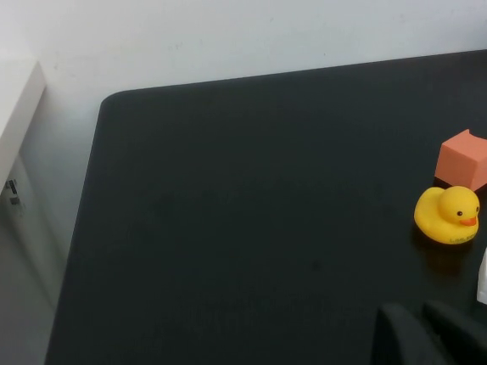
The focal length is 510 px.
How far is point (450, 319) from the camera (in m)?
0.104
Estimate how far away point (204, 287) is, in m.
0.401
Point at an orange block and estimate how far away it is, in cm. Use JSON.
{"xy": [462, 160], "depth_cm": 45.1}
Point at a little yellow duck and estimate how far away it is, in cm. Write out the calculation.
Pixel: (449, 215)
Edges: (446, 189), (446, 243)
Span in pixels = 243 - 189 = 54 px
Actual span ≈ 4.3 cm
Depth = focal length × actual span / span in pixels = 510 × 4.3 / 54 = 40.6 cm
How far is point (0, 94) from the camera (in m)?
0.578
